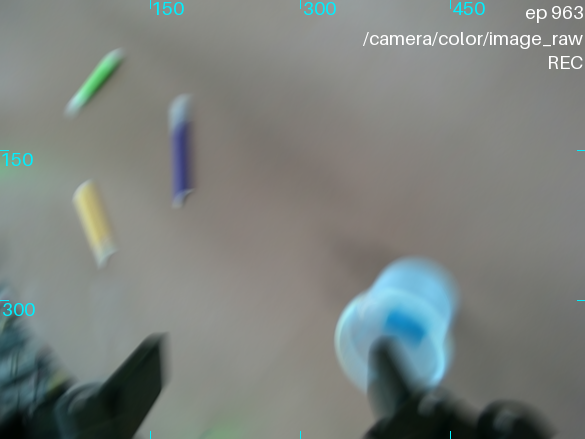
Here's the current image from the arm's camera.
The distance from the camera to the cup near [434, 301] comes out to 30.3 cm.
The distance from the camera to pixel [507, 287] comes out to 32.4 cm.
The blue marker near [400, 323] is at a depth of 32.2 cm.
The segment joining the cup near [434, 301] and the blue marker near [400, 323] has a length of 3.9 cm.
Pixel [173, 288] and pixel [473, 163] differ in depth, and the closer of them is pixel [473, 163].
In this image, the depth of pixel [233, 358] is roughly 51.8 cm.
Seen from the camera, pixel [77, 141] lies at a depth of 60.1 cm.
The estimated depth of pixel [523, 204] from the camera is 30.5 cm.
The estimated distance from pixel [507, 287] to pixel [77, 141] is 66.4 cm.
